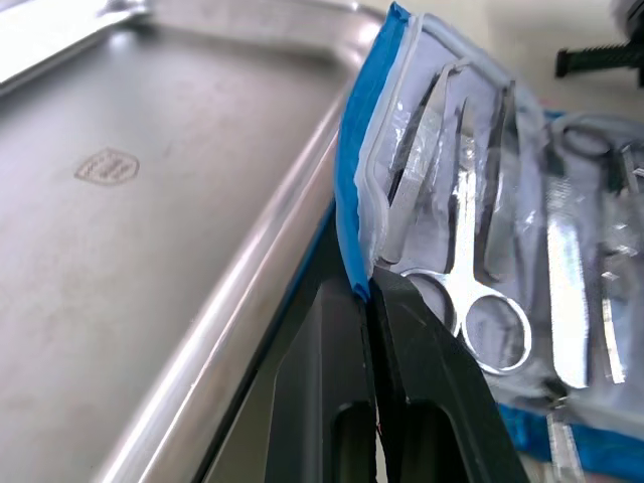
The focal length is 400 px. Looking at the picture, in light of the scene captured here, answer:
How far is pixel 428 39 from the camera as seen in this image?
6.40 inches

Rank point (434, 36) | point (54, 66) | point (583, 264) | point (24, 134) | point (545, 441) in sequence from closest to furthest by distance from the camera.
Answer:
point (545, 441)
point (583, 264)
point (434, 36)
point (24, 134)
point (54, 66)

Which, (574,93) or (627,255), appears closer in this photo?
(627,255)

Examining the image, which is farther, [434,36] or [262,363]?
[434,36]

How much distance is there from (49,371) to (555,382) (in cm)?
14.4

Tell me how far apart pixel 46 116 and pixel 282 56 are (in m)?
0.14

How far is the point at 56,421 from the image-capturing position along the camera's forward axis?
0.345ft

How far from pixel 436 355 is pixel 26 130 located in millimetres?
228

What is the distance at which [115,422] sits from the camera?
0.10 m

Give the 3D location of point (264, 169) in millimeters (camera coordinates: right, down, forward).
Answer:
(-26, -32, 174)

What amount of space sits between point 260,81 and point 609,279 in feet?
0.64

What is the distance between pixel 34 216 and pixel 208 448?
12.2 cm

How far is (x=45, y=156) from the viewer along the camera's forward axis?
0.602 ft

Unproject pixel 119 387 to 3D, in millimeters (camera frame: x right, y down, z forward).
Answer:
(-58, 41, 111)

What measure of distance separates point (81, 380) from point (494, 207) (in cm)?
14.0

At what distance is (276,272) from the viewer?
0.13 meters

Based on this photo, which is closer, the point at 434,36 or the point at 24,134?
the point at 434,36

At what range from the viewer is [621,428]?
0.337 feet

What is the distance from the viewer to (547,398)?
106 millimetres

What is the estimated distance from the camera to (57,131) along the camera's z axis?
0.646 feet

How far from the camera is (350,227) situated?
90mm

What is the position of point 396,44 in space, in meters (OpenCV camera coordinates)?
(0.029, -0.079, 0.157)

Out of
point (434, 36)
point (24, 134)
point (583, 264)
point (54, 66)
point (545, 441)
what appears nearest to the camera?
point (545, 441)
